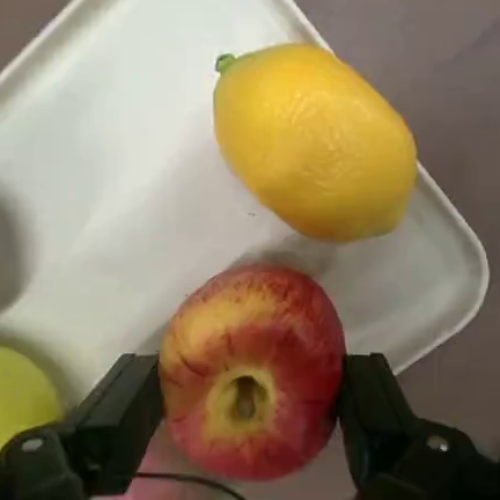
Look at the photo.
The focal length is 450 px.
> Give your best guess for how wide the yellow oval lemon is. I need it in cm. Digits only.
5.5
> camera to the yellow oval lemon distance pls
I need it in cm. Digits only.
14.7
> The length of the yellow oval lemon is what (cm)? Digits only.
9.4
